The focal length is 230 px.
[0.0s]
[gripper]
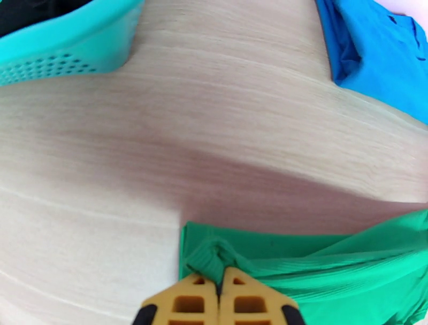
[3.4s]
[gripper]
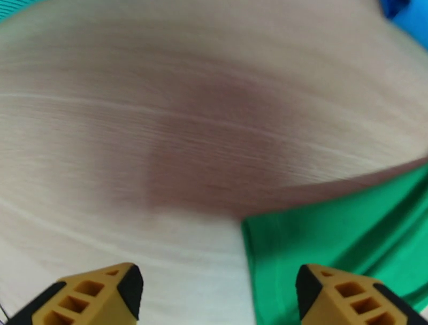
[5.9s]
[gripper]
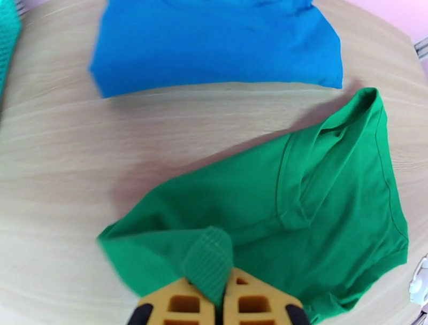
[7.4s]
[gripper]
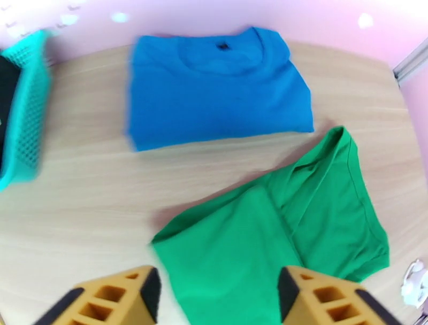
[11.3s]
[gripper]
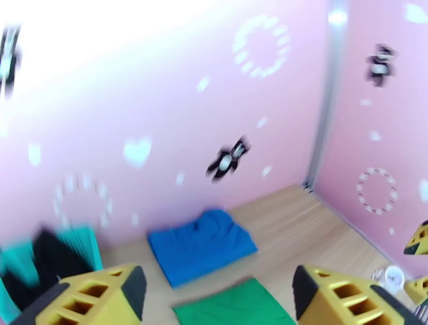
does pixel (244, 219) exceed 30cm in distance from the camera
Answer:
yes
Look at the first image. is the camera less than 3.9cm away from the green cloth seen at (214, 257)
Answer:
no
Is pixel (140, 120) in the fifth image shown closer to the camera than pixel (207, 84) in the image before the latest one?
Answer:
no
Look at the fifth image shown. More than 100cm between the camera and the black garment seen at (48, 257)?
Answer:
no
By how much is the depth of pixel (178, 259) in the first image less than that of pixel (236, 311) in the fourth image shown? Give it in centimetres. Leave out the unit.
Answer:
9.8
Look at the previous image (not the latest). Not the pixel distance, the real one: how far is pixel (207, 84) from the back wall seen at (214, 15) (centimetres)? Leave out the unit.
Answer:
13.8
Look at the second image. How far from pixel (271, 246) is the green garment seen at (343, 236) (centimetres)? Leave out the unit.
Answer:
5.2
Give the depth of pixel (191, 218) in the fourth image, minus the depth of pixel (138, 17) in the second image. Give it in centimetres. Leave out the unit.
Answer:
15.0
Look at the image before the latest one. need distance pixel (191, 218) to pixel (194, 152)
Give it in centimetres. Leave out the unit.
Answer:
8.8
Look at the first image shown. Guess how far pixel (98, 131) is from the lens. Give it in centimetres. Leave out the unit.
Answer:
14.4
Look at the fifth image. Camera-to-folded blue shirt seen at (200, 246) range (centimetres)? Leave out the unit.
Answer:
56.2
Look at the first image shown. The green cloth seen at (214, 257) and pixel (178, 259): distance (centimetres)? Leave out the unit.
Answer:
7.7
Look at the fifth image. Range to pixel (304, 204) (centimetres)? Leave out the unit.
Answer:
75.9
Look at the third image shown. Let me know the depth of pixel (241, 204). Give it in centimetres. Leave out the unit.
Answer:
19.3
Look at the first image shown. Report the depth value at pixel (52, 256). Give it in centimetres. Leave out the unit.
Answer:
13.4
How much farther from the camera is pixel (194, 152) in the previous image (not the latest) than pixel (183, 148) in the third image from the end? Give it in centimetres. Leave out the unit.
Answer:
9.6
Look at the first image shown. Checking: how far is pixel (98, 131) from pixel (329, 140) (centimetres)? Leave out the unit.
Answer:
18.4
